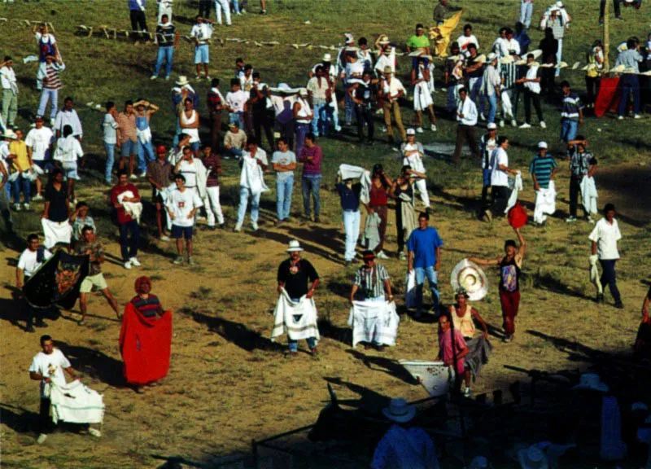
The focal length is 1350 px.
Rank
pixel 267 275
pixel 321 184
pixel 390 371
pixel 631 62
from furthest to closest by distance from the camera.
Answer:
pixel 631 62
pixel 321 184
pixel 267 275
pixel 390 371

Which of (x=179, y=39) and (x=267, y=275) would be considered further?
(x=179, y=39)

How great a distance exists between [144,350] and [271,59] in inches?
795

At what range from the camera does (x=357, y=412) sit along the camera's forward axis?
55.0 feet

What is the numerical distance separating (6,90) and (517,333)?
1465 centimetres

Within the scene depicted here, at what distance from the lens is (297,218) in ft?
90.0

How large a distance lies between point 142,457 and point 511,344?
697 cm

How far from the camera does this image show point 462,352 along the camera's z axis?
19.0 metres

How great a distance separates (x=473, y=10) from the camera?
4466 centimetres

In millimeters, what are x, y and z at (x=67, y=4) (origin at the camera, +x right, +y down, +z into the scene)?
(-8045, -7158, 42062)

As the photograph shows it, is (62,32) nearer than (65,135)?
No

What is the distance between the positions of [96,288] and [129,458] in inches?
206

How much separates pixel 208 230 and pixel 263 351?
6.03m

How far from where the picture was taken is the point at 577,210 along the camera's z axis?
28625mm

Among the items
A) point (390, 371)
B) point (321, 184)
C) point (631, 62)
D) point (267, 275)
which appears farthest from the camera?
point (631, 62)

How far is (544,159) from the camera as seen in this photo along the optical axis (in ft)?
88.7

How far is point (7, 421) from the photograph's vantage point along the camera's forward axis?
18125 mm

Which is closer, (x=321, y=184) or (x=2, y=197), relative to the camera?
(x=2, y=197)

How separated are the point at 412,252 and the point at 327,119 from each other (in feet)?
36.0

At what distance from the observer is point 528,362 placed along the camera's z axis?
20641mm

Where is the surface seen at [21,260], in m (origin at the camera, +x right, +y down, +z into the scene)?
(-4.82, 0.42, 21.44)

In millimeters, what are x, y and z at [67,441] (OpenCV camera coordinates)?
(-3343, 2688, 17531)

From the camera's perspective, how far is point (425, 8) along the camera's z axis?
44.3 m
